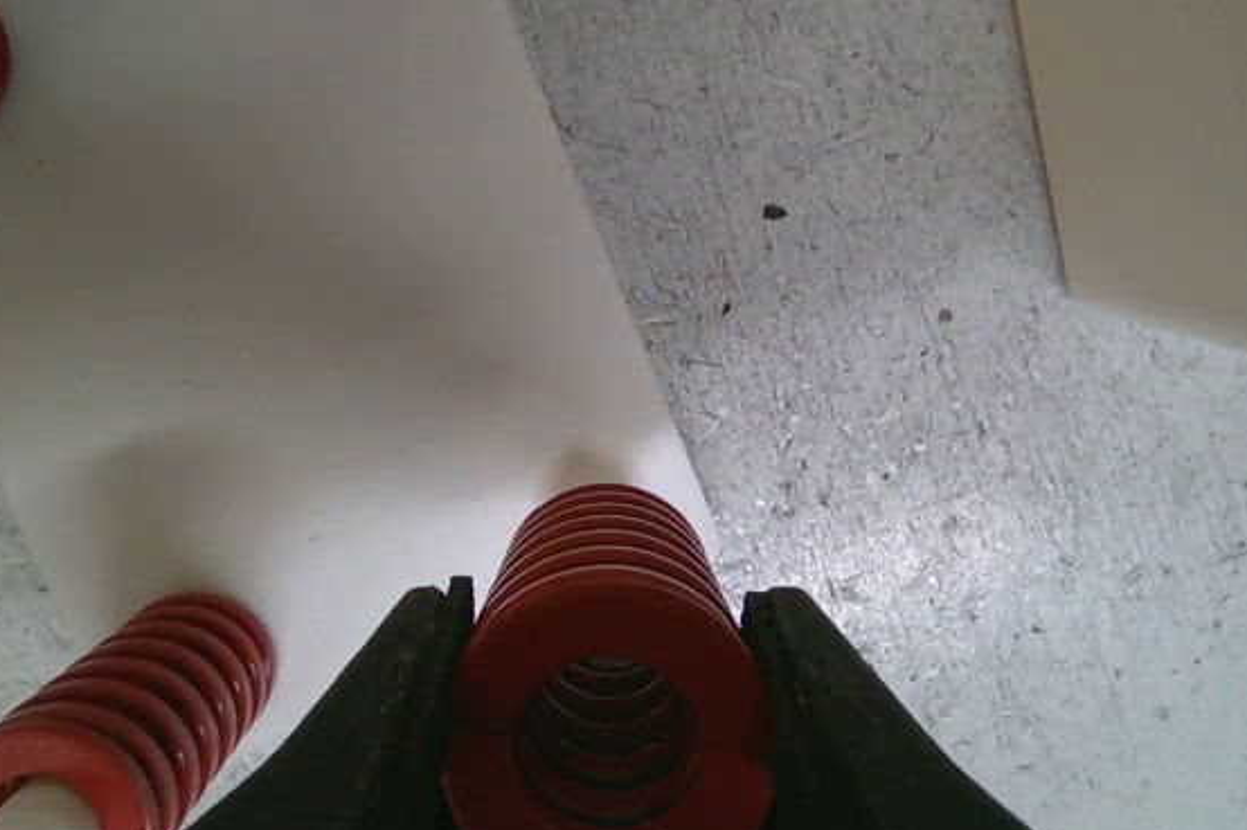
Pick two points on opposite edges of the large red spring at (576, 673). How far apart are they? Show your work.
Physical size ≈ 2.8 cm
Endpoints: (460, 673), (759, 673)
Size in the image = 759 − 460 = 299 px
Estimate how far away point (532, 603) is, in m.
0.082
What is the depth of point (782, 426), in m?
0.184
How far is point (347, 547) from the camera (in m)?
0.167
